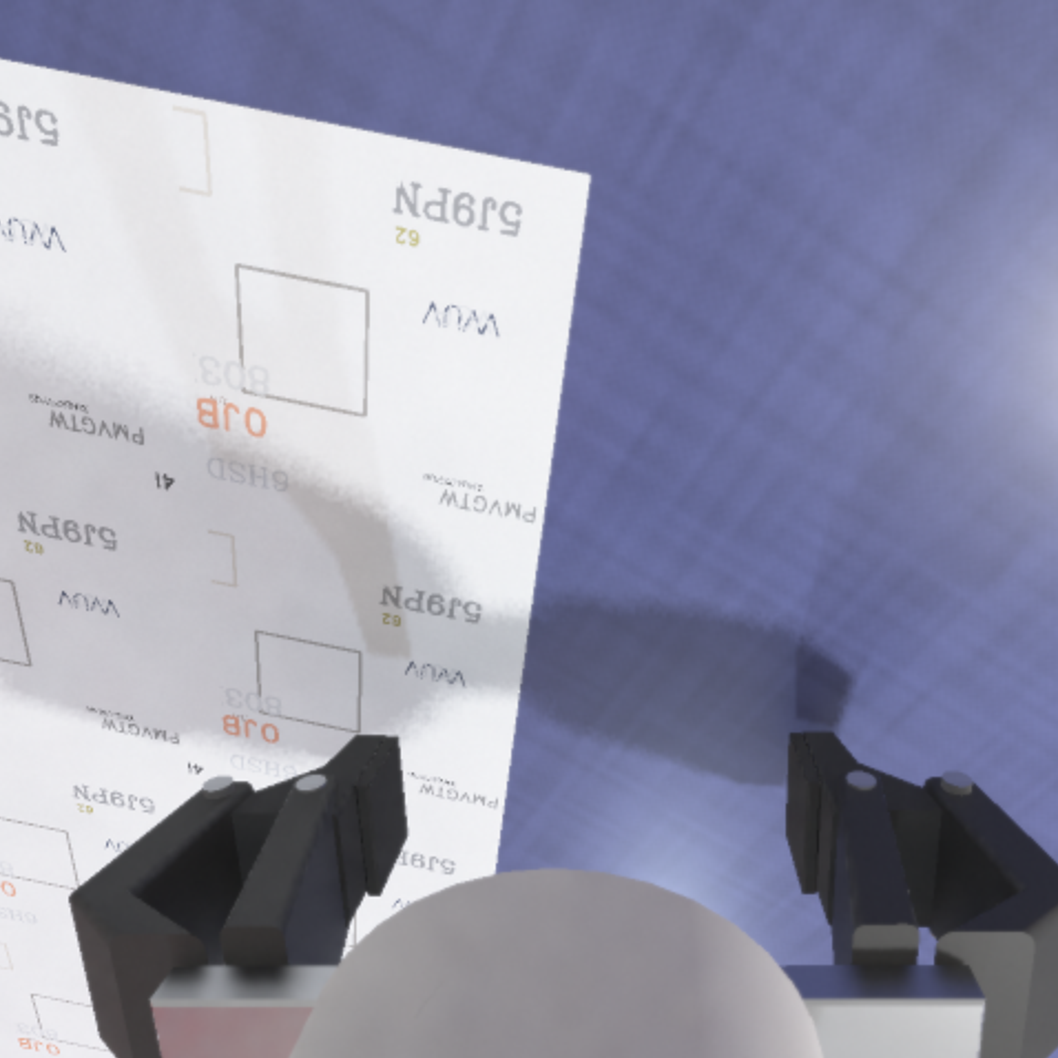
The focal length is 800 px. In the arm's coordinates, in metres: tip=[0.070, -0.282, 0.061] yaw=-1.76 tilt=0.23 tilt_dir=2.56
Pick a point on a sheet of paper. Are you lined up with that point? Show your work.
Sheet of paper: at (209, 494)
Where the gripper would land: (603, 739)
Error right in the picture ≈ -0.070 m
Error up in the picture ≈ 0.053 m
Picture right, in the arm's axes = (cos(yaw), sin(yaw)) = (cos(-1.76), sin(-1.76)) = (-0.188, -0.982)
Picture up, in the arm's axes = (-sin(yaw), cos(yaw)) = (0.982, -0.188)
Move = error right × picture right + error up × picture up = -0.070 × (-0.188, -0.982) + 0.053 × (0.982, -0.188) = (0.065, 0.059) m
Target = tip + move = (0.070, -0.282) + (0.065, 0.059) = (0.135, -0.223) m
Length of the move = √(0.065² + 0.059²) = 0.088 m
Lined up (within 0.02 m)? 0.088 ≥ 0.02, so no
